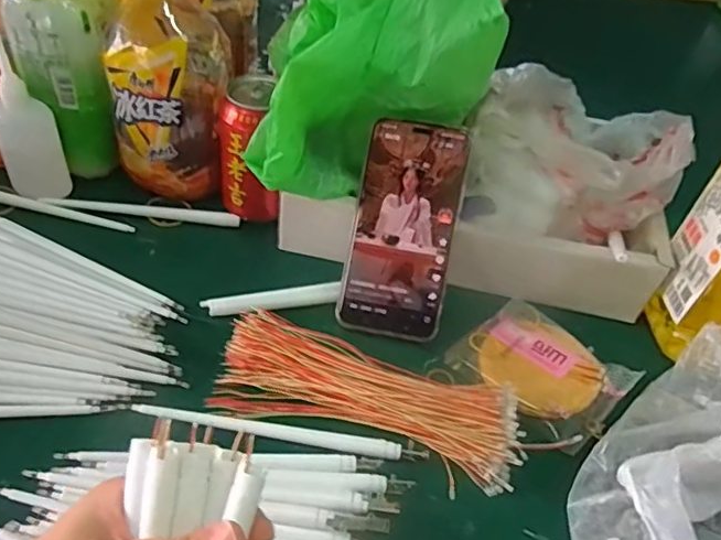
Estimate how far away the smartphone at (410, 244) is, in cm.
46.6
